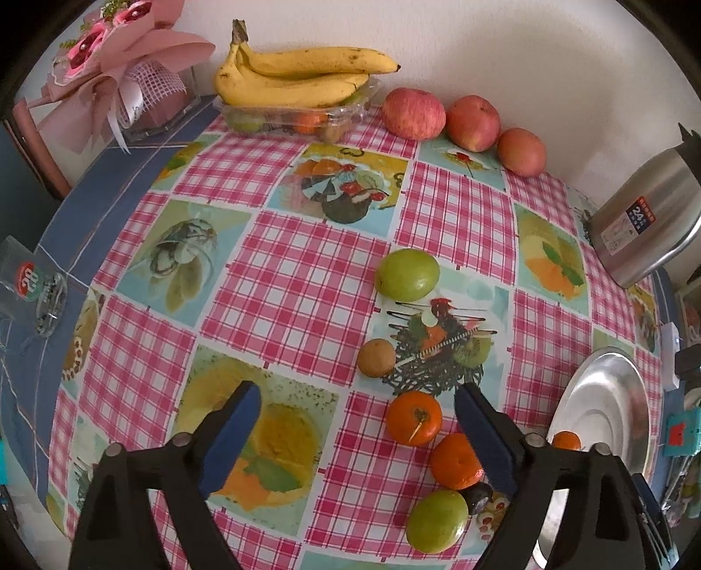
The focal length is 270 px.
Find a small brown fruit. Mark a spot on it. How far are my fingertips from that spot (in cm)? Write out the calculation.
Where the fingertips would meet: pixel (354, 378), depth ≈ 13.1 cm
Small brown fruit: pixel (376, 358), depth ≈ 17.2 cm
Ahead = object depth − fingertip depth = 17.2 − 13.1 = 4.1 cm
Right of the fingertips ≈ 1.4 cm
Down from the fingertips ≈ -0.3 cm
Distance = √(ahead² + right² + down²) = √(4.1² + 1.4² + (-0.3)²) = 4.3 cm
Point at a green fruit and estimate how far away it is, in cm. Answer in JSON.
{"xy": [437, 521], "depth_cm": 12.3}
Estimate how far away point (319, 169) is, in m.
0.25
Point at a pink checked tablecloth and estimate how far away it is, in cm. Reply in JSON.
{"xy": [298, 272], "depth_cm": 21.2}
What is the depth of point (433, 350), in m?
0.20
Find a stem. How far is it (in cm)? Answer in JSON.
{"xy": [418, 427], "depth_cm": 14.5}
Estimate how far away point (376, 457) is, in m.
0.17
